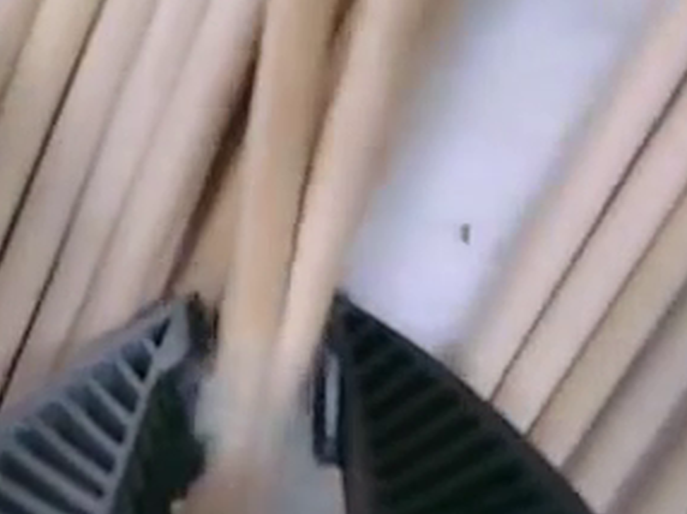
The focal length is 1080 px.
the chopstick at (332,51) depth estimate: 4.4in.
camera range to the spot at (54,253): 4.8in.
depth reading for the spot at (508,126): 4.6in.
